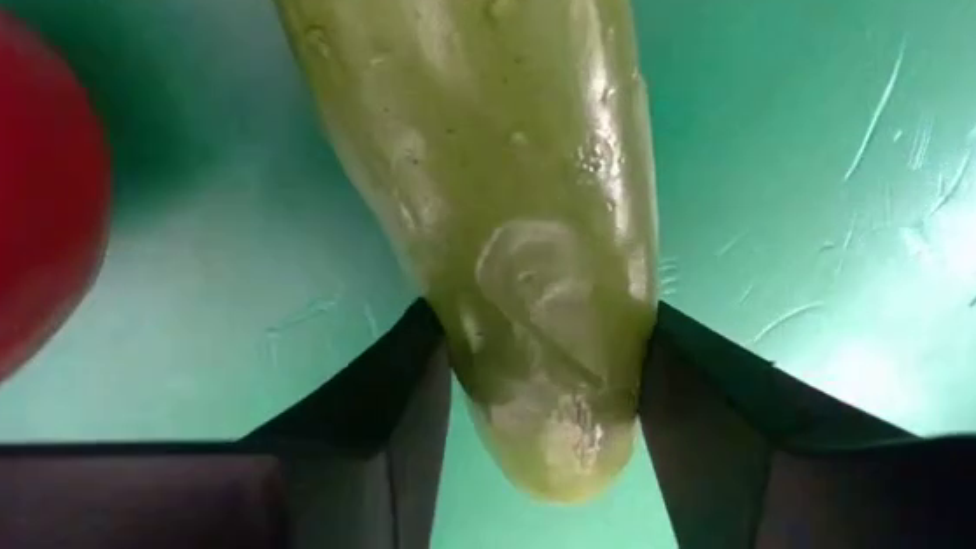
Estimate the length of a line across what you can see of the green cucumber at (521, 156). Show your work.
Actual span: about 4.3 cm
Edges: (382, 222), (647, 98)
Apparent span = sqrt((647 - 382)^2 + (222 - 98)^2) = 293 px
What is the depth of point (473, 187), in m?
0.08
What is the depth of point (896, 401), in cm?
15.7
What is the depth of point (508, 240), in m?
0.08
